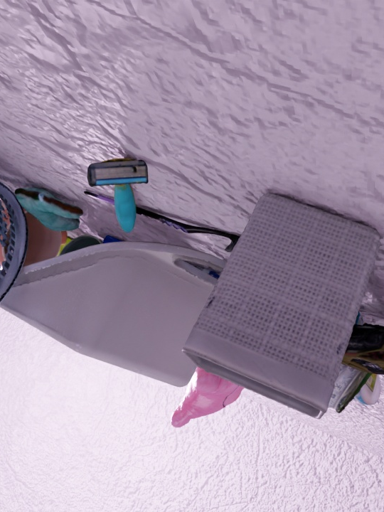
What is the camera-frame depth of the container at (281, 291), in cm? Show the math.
Edge pixels: (328, 211), (249, 390)
True span across the line of sight ≈ 12.5 cm
Apparent span = √((328 - 249)² + (390 - 211)²) = 196 px
Focal length ≈ 650 px
Distance = focal length × true span / apparent span = 650 × 12.5 / 196 = 41.5 cm
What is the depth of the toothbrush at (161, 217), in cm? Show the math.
Edge pixels: (83, 192), (236, 243)
True span across the line of sight ≈ 13.9 cm
Apparent span = √((236 - 83)² + (243 - 192)²) = 161 px
Distance = focal length × true span / apparent span = 650 × 13.9 / 161 = 56.1 cm
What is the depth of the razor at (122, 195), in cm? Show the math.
Edge pixels: (125, 158), (125, 232)
True span across the line of sight ≈ 5.9 cm
Apparent span = 232 - 158 = 74 px
Distance = focal length × true span / apparent span = 650 × 5.9 / 74 = 51.8 cm
